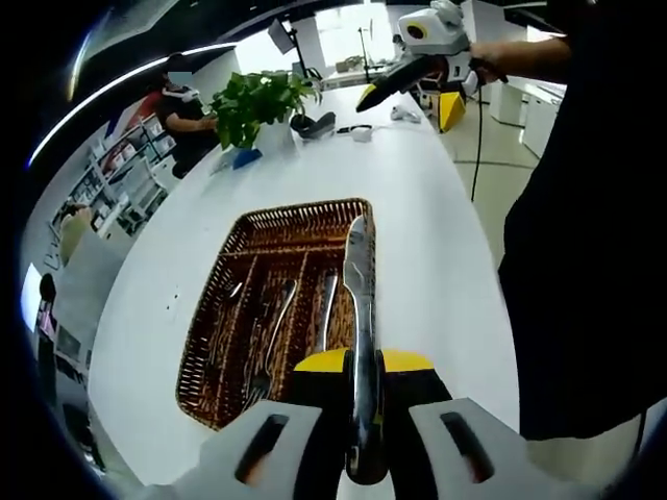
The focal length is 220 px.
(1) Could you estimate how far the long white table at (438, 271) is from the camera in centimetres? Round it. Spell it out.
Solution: Twenty-nine centimetres
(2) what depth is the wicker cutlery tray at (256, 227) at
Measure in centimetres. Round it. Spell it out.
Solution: Forty centimetres
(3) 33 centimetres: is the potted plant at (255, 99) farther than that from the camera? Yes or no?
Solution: Yes
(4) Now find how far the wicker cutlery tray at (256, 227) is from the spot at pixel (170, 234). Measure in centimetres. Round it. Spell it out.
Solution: Forty-one centimetres
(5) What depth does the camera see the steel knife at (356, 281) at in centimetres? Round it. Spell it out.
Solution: Sixteen centimetres
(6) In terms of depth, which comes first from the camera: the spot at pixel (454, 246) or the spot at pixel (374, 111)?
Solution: The spot at pixel (454, 246)
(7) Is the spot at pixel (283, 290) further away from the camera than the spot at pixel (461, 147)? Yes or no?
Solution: No
